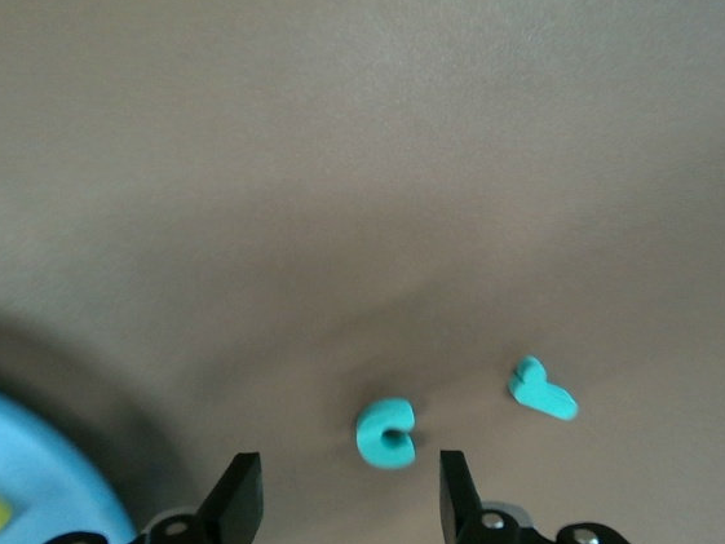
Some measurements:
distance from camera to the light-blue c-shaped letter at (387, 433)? 18.9 cm.
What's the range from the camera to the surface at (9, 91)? 16.0 cm.
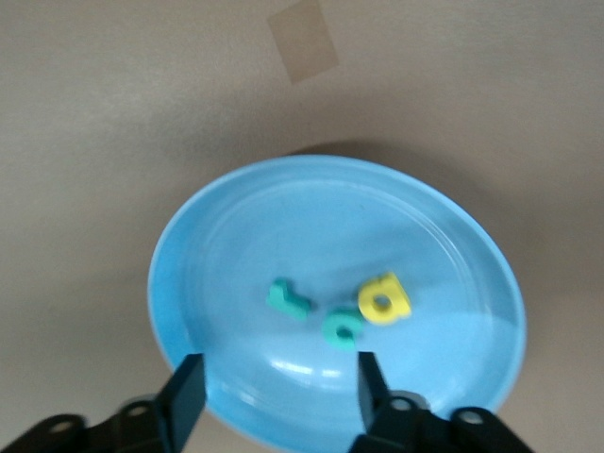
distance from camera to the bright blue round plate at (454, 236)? 17.2 cm.
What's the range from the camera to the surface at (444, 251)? 18.0 cm.
